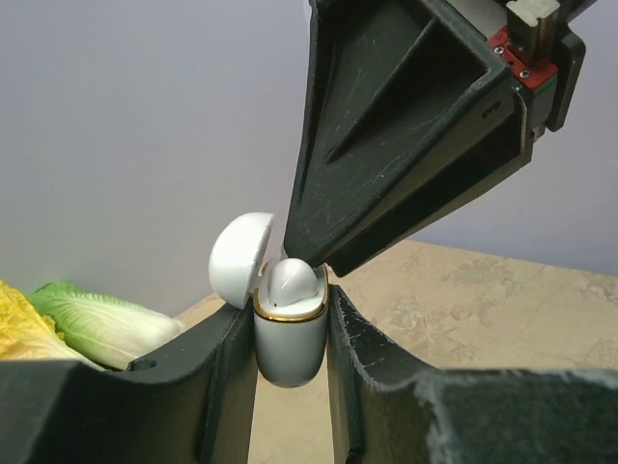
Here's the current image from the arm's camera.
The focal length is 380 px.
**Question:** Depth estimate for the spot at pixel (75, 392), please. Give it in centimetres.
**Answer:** 3.4 cm

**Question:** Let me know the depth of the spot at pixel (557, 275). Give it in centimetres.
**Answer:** 60.2 cm

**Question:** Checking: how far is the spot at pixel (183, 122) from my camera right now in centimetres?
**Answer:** 66.0 cm

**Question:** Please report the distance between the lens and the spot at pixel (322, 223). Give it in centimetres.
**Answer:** 11.5 cm

